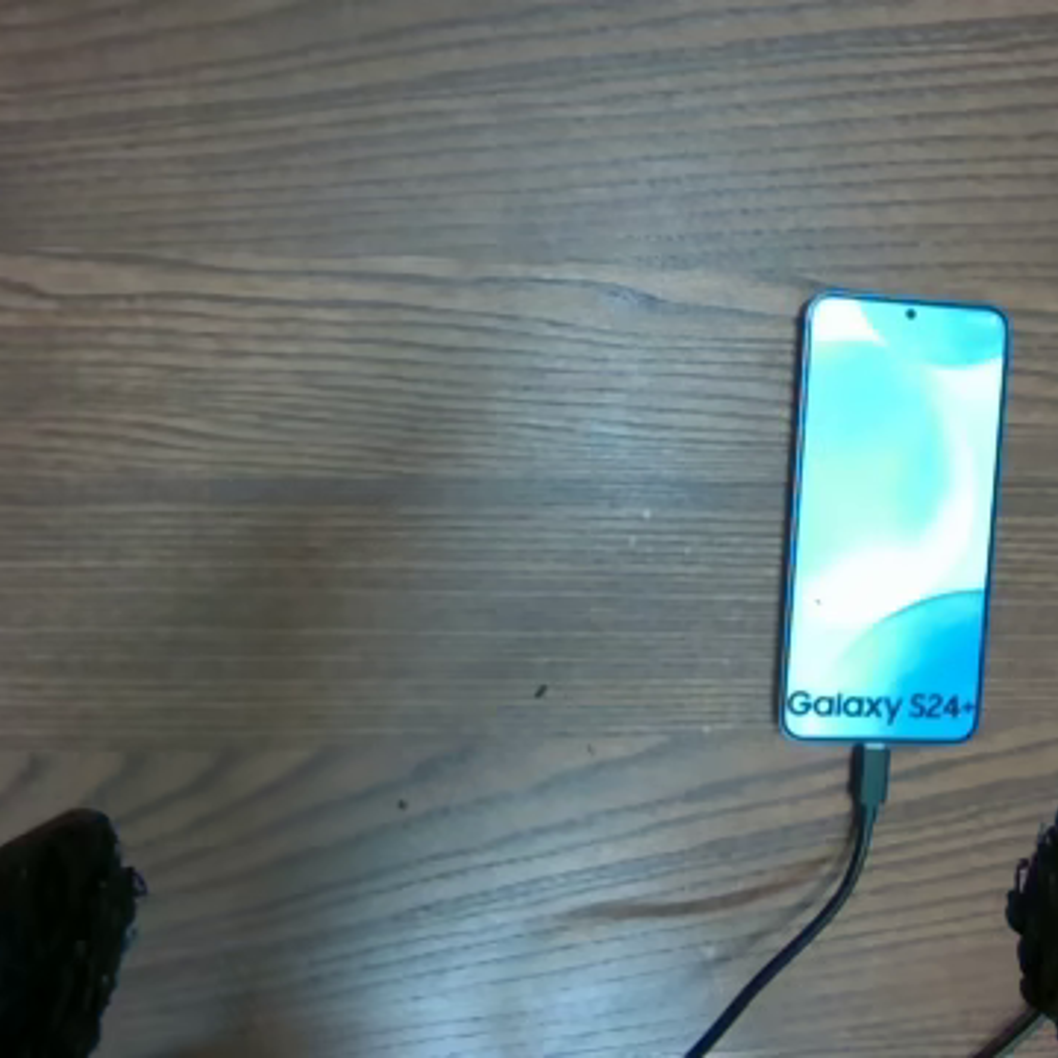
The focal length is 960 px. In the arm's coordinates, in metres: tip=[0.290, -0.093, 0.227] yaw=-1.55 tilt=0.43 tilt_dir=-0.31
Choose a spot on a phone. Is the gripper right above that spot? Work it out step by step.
Phone: pixel (894, 521)
Spot straight below the gripper: (489, 595)
Error right in the picture ~ 0.143 m
Error up in the picture ~ 0.026 m
Picture right, in the arm's axes = (cos(yaw), sin(yaw)) = (cos(-1.55), sin(-1.55)) = (0.021, -1.000)
Picture up, in the arm's axes = (-sin(yaw), cos(yaw)) = (1.000, 0.021)
Move = error right * picture right + error up * picture up = 0.143 * (0.021, -1.000) + 0.026 * (1.000, 0.021) = (0.029, -0.142) m
New position = tip + move = (0.290, -0.093) + (0.029, -0.142) = (0.319, -0.235) m
Distance to move = sqrt(0.029**2 + (-0.142)**2) = 0.145 m
Lined up (within 0.02 m)? 0.145 >= 0.02, so no
